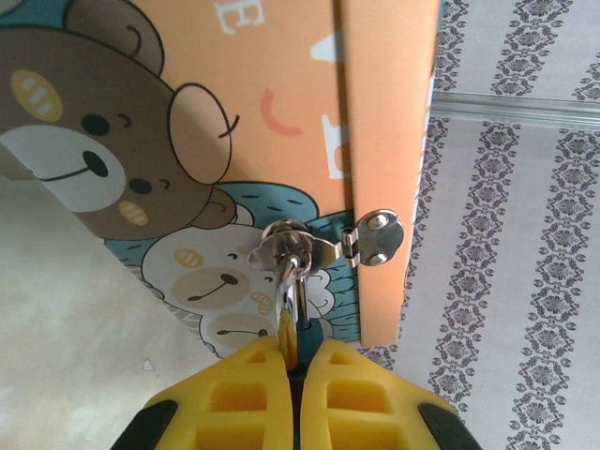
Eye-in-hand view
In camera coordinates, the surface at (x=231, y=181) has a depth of 6.8 centimetres.
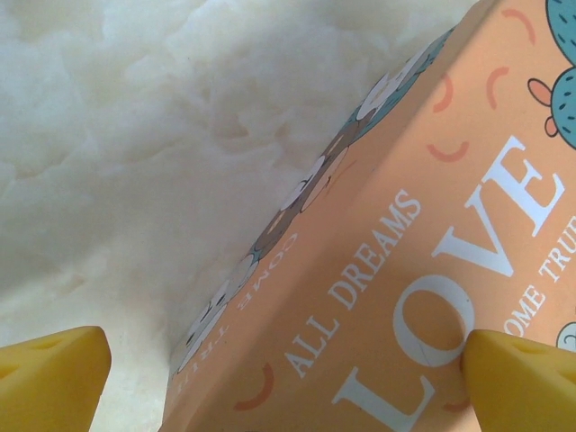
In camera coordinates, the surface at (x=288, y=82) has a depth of 15.2 centimetres.
